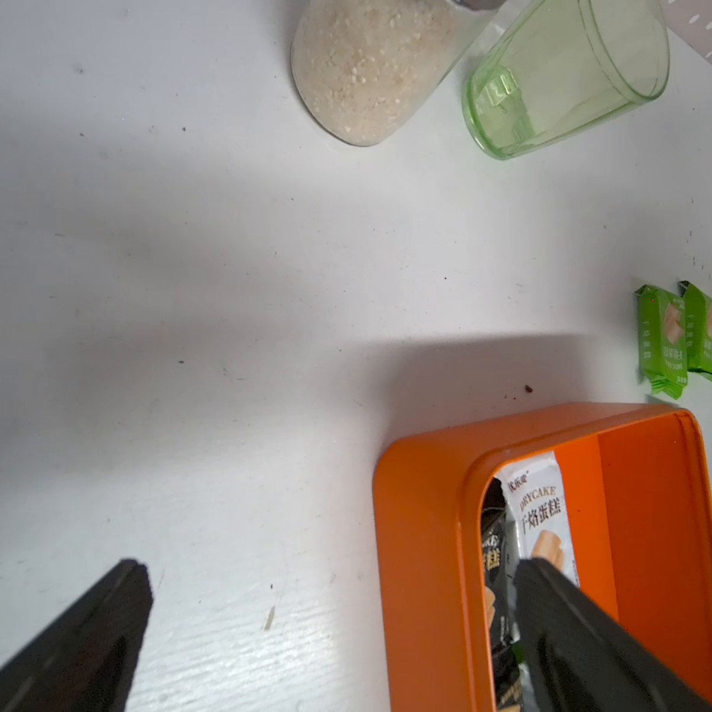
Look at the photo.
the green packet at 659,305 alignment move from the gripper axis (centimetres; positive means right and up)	[25.2, -2.3]
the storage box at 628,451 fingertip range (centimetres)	24.9
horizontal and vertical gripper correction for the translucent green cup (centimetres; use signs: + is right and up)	[11.0, 11.5]
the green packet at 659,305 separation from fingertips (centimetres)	34.1
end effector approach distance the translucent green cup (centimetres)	15.4
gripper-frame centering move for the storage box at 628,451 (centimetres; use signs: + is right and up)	[18.9, -8.3]
